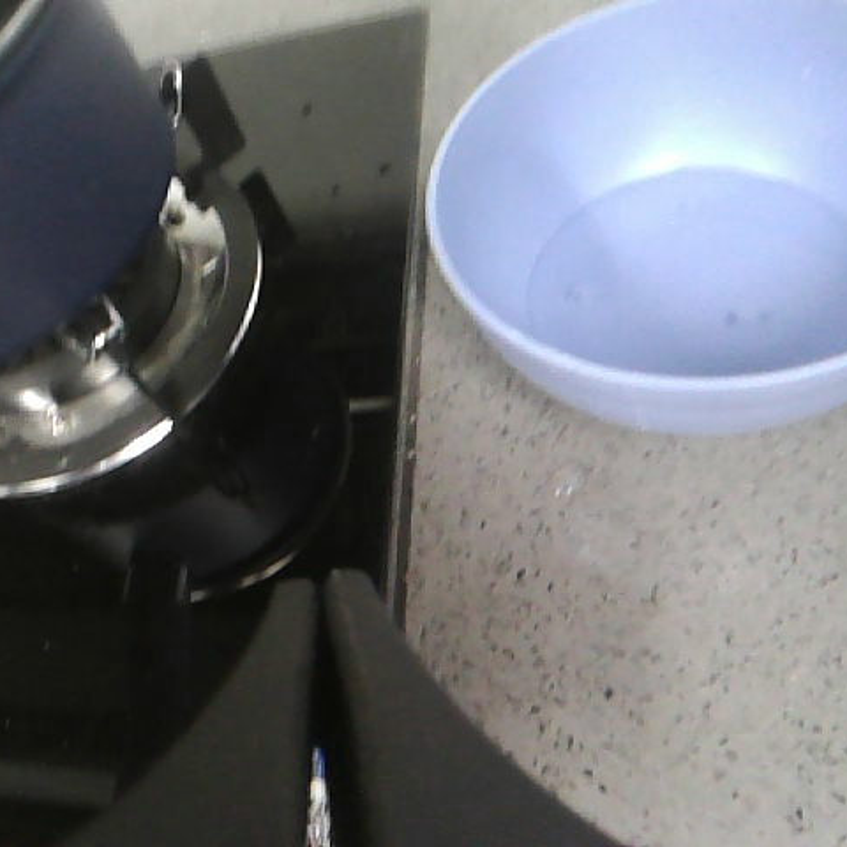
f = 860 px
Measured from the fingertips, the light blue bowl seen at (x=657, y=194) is 256 millimeters away.
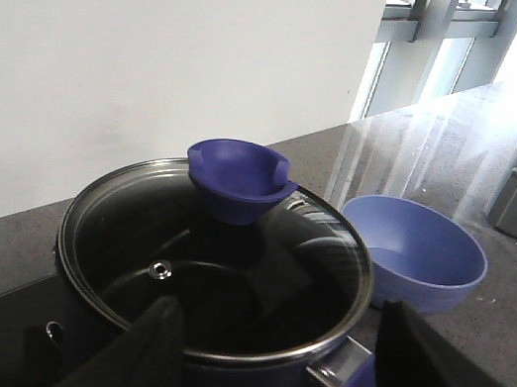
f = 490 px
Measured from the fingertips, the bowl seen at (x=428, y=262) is 450 millimeters away.
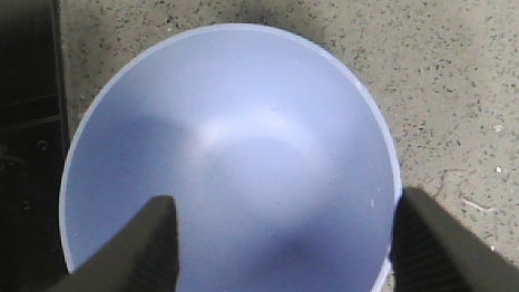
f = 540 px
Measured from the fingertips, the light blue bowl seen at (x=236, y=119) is 191 millimeters away.
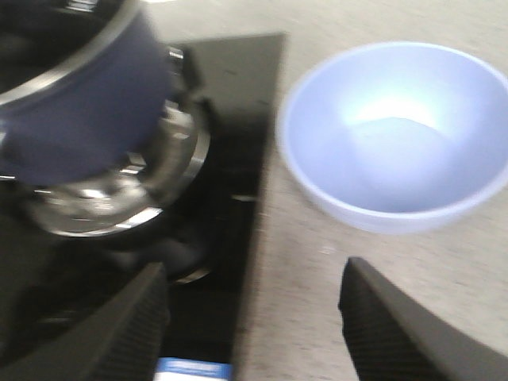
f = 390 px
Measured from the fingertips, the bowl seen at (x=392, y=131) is 251 millimeters away.
